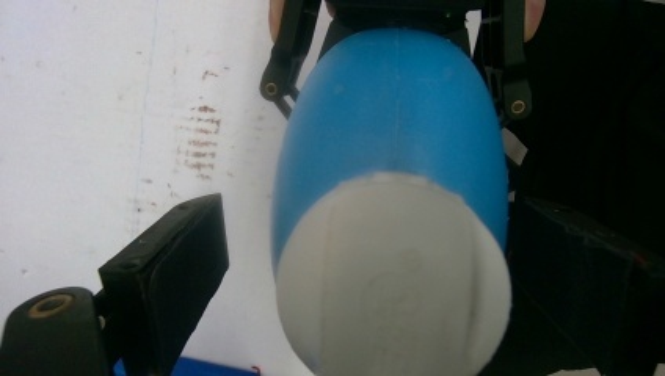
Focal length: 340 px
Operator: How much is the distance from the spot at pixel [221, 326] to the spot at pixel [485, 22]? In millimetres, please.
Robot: about 357 mm
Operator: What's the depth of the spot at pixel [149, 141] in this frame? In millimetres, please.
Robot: about 339 mm
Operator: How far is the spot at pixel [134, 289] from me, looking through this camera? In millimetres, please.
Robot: about 63 mm
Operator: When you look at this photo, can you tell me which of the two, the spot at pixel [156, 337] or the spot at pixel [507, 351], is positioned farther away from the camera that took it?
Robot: the spot at pixel [507, 351]
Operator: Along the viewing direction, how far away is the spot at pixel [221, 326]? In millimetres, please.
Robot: about 358 mm
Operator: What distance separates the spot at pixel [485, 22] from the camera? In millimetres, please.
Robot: about 127 mm
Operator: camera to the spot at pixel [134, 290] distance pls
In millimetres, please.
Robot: about 63 mm
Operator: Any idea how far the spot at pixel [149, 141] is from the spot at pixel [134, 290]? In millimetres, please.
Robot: about 319 mm
